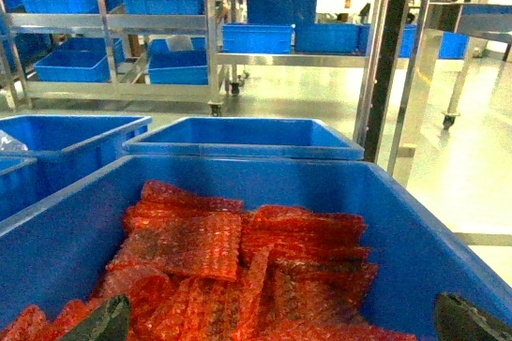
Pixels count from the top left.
How far would my fingertips travel in a straight line to get to the big blue bin @ (x=44, y=259)?
A) 28 cm
B) 73 cm
C) 46 cm
=> A
